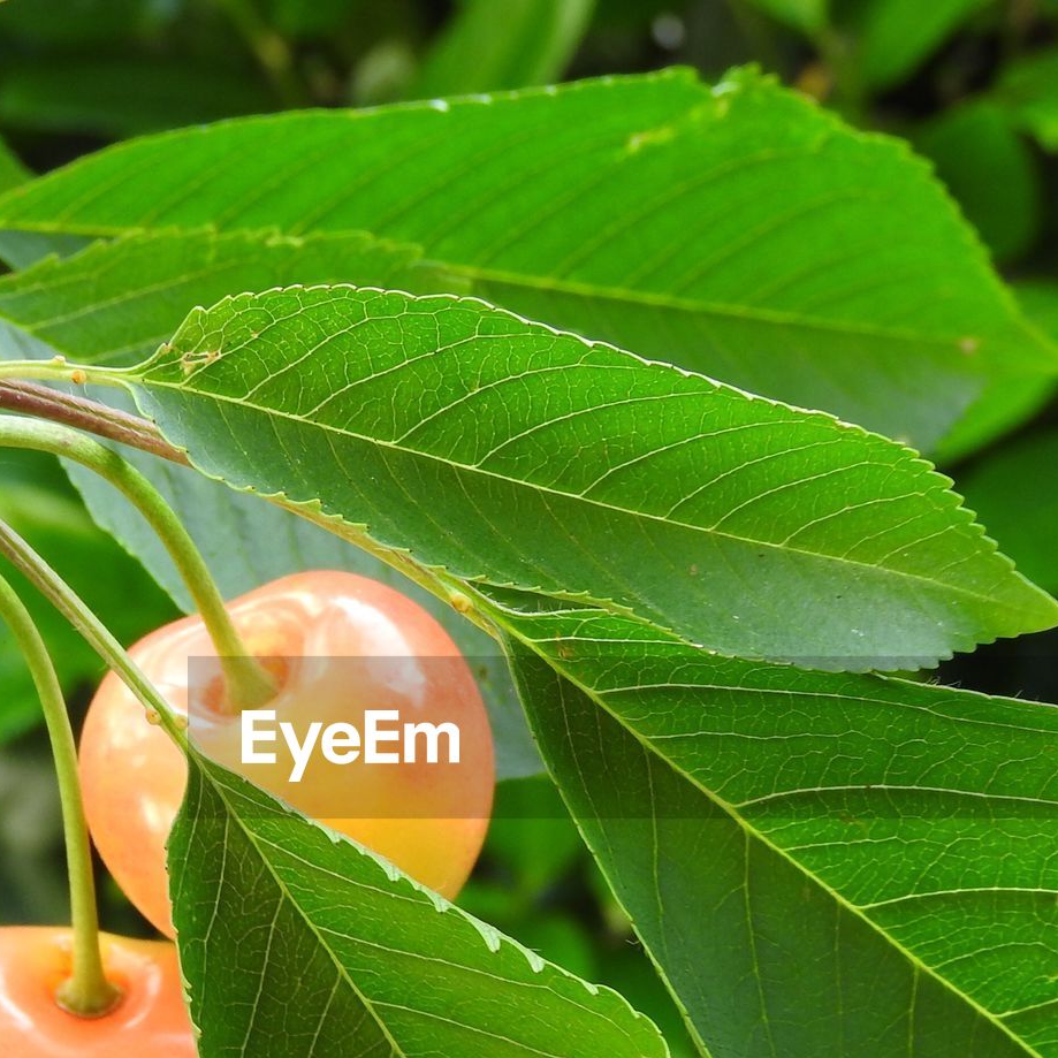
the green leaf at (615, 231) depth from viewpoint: 7 inches.
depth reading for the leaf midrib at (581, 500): 5 inches.
